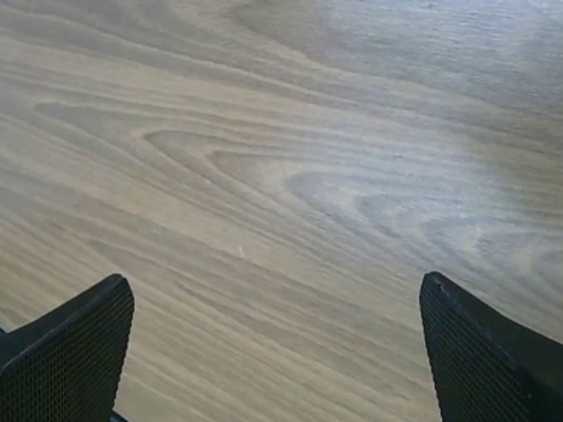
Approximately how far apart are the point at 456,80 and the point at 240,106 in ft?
0.326

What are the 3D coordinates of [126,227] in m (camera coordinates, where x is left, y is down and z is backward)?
(0.086, 0.009, -0.335)

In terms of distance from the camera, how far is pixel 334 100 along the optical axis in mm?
237

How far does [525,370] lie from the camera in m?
0.085

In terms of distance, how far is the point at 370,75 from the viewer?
8.86 inches

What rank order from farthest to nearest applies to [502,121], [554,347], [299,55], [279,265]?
[279,265] → [299,55] → [502,121] → [554,347]

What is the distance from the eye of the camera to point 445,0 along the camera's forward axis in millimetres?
202

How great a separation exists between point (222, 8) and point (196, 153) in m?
0.069

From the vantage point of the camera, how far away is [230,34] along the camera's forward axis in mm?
262

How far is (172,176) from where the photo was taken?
11.94 inches

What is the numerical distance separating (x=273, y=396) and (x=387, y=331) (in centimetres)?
8.0

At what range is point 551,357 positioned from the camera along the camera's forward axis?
0.090m

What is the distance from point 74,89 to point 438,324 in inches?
10.67

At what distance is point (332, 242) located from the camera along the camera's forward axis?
0.827 ft

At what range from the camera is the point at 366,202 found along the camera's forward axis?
0.780 feet

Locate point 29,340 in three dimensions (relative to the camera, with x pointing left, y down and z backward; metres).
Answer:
(0.043, 0.022, -0.103)

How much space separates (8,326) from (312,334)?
0.283 metres

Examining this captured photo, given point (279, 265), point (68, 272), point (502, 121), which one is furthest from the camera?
point (68, 272)

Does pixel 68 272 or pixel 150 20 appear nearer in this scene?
pixel 150 20

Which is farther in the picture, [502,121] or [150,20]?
[150,20]

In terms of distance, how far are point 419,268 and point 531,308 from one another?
0.043m

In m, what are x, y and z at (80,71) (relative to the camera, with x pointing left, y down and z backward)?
(0.110, -0.077, -0.330)

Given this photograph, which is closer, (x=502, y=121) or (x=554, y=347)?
(x=554, y=347)
